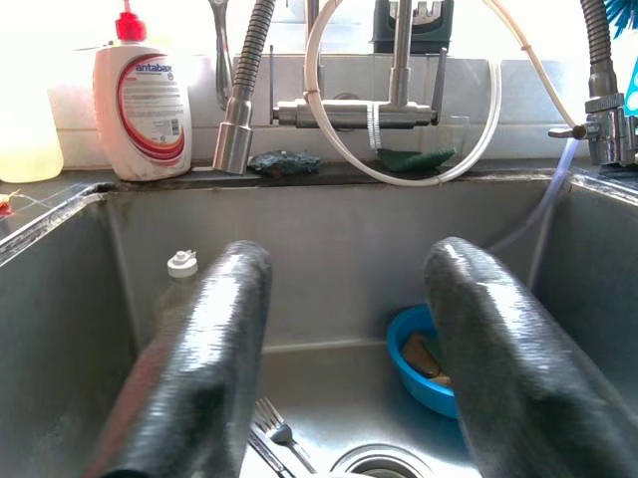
estimated depth of the point at (x=515, y=152) = 502mm
the point at (x=386, y=30) observed depth = 440mm
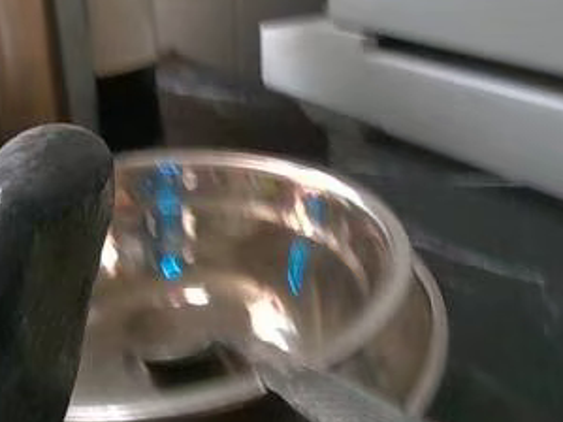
estimated depth of the point at (x=411, y=174) = 434mm
the point at (x=66, y=370) observed depth = 79mm
